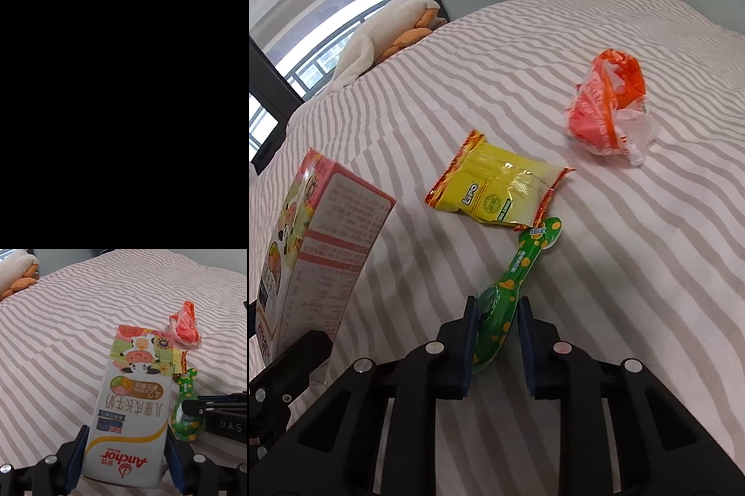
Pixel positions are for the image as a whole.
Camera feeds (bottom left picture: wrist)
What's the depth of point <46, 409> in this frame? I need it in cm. 20.2 cm
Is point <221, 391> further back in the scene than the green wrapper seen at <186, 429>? Yes
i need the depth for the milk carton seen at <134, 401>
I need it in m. 0.101 m
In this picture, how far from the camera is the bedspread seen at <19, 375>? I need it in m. 0.242 m
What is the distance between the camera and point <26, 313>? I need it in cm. 39.8 cm
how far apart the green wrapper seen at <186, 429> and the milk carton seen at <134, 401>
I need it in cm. 10.5 cm
